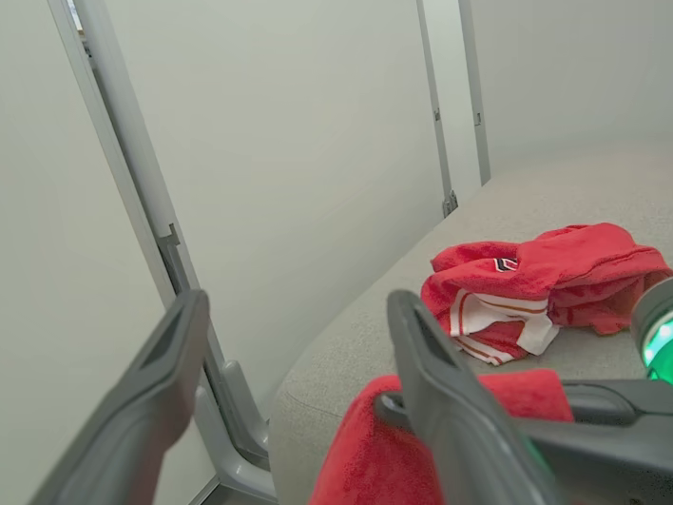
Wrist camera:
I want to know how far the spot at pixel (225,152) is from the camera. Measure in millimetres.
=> Roughly 793 mm from the viewpoint.
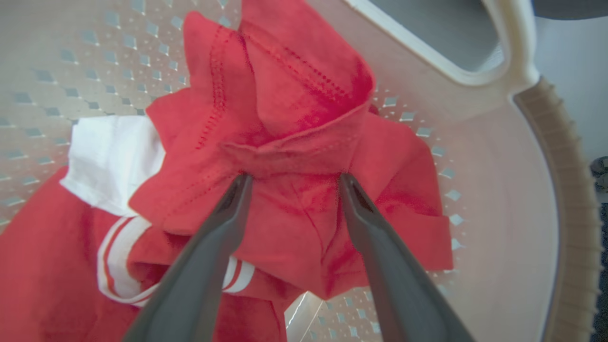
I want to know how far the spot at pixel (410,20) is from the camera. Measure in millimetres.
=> Roughly 275 mm from the viewpoint.
